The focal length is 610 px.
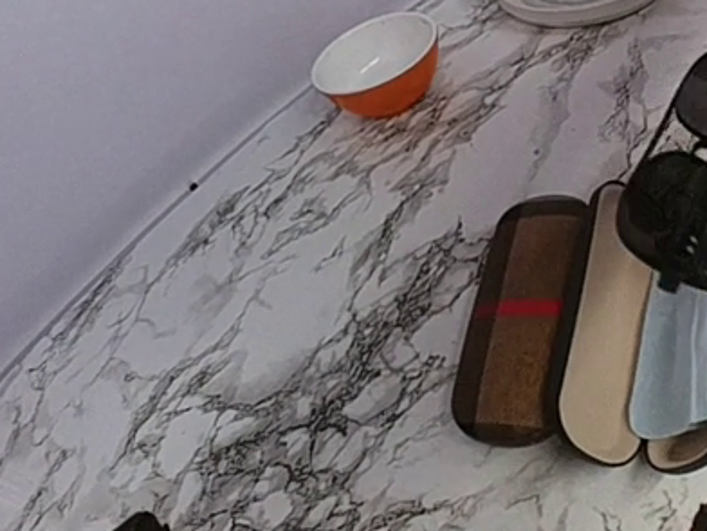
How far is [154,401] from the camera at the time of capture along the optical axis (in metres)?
0.444

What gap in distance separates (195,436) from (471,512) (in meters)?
0.203

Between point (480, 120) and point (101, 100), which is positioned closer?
point (480, 120)

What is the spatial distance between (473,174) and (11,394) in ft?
1.586

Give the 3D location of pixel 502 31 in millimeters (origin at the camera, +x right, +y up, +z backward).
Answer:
(140, 223, -541)

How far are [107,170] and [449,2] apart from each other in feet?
1.323

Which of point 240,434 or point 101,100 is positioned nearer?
point 240,434

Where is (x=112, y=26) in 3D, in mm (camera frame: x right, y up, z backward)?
(-232, 220, -517)

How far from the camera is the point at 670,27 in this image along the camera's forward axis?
1.457 ft

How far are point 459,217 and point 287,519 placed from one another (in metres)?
0.230

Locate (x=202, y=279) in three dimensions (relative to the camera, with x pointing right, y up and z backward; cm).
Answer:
(-12.7, -1.2, -50.6)

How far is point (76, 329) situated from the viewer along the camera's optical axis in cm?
55.0

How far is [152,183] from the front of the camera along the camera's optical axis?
612 mm

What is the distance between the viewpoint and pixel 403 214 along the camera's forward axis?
0.448m

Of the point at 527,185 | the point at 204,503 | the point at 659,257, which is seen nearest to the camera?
the point at 659,257

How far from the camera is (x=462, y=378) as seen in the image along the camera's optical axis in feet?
1.015

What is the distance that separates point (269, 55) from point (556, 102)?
0.316 m

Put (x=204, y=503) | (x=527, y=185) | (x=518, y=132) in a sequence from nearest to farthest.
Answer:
(x=204, y=503), (x=527, y=185), (x=518, y=132)

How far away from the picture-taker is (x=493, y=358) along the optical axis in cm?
30.1

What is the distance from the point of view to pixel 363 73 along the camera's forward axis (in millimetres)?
541

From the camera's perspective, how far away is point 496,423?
0.285 m

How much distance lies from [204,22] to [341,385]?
39.2 cm

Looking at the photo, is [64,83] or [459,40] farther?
[459,40]
